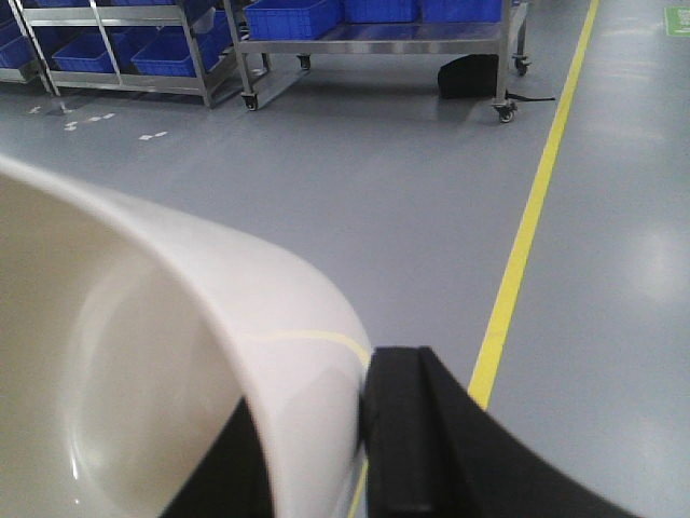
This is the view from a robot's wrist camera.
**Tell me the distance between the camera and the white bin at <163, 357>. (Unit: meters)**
0.16

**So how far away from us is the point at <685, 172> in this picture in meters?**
2.04

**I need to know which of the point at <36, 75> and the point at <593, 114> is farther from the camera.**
point at <36, 75>

